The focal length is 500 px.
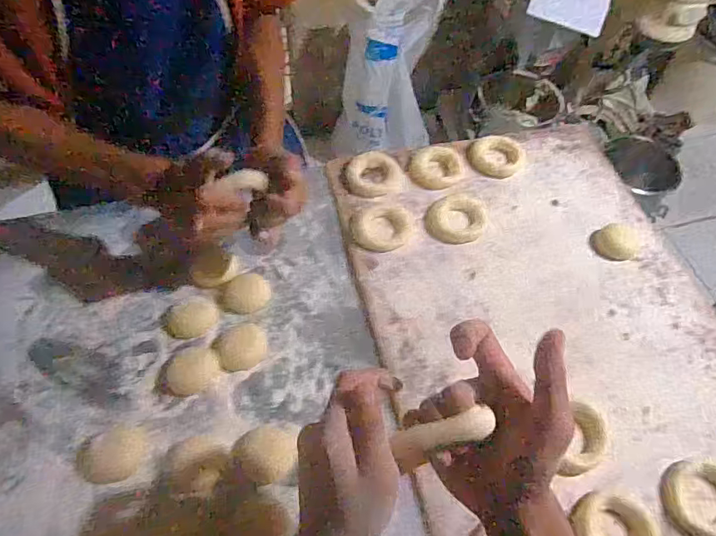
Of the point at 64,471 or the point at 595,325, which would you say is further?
the point at 595,325

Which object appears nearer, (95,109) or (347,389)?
(347,389)

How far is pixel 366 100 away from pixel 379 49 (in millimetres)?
178

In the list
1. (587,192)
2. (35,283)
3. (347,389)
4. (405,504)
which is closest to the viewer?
(347,389)

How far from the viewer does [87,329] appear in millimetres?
601

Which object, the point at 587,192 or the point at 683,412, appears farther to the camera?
the point at 587,192

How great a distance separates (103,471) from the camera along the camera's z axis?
52.1cm

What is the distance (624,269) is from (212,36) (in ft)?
1.995

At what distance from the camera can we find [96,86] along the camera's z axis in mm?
568

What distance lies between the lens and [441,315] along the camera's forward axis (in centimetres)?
63.4

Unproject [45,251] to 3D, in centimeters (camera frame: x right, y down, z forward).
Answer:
(-40.8, -2.1, 65.1)

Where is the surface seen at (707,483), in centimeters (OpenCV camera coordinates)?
(36.4, 22.4, 52.0)

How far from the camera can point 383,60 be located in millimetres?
1659

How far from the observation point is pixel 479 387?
34.5 centimetres

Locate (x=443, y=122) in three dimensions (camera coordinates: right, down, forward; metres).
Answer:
(0.319, -0.543, 1.863)

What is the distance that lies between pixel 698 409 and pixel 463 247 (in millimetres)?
332

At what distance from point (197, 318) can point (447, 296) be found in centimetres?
31.8

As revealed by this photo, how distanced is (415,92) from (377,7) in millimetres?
319

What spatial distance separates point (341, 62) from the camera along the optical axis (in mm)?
1686

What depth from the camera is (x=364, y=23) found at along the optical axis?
1605 mm

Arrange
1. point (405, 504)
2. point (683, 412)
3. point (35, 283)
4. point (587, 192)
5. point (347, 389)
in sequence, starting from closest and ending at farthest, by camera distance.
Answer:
point (347, 389) < point (405, 504) < point (683, 412) < point (35, 283) < point (587, 192)

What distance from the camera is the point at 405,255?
671mm

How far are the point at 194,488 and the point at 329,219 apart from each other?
0.374 meters
